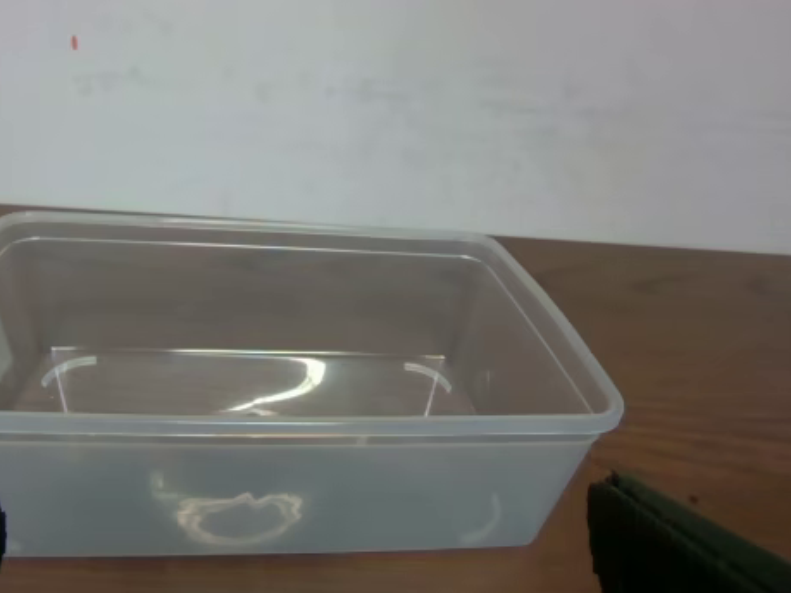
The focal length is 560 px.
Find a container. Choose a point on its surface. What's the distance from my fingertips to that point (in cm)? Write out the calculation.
Where the fingertips would meet: at (312, 504), depth ≈ 9.5 cm
Container: at (214, 385), depth ≈ 37.8 cm
Forward = object depth − fingertip depth = 37.8 − 9.5 = 28.3 cm
Right of the fingertips ≈ -6.9 cm
Down from the fingertips ≈ 2.0 cm
Total distance = √(forward² + right² + down²) = √(28.3² + (-6.9)² + 2.0²) = 29.2 cm
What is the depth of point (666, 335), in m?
0.481
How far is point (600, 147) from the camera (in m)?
0.586
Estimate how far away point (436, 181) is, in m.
0.596
